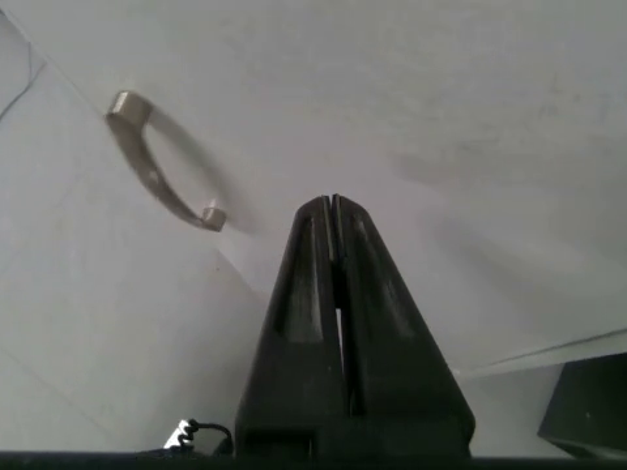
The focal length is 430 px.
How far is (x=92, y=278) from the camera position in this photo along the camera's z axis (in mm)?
1012

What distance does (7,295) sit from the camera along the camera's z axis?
102.6cm

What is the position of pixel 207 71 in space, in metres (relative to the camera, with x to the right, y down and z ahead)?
(-0.068, -0.105, 0.275)

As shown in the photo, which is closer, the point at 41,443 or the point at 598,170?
the point at 598,170

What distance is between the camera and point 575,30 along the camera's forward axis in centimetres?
12.6

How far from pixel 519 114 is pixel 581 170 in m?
0.04

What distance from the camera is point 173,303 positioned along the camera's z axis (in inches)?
38.16

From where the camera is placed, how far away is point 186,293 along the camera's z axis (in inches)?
38.30

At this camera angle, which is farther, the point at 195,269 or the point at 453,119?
the point at 195,269

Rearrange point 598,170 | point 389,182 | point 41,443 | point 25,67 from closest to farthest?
point 598,170 < point 389,182 < point 41,443 < point 25,67

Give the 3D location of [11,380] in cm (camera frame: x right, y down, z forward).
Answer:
(-68.5, 33.0, 95.7)

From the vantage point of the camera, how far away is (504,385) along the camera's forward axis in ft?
2.75

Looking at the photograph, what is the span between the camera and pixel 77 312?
0.99 m

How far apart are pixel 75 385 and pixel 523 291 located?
97.4cm

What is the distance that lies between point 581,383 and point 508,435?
6.95 inches

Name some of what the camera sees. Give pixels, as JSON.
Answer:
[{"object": "handle", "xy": [149, 172]}]

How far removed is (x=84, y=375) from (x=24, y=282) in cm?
29.1

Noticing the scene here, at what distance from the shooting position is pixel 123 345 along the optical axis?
95.5 cm
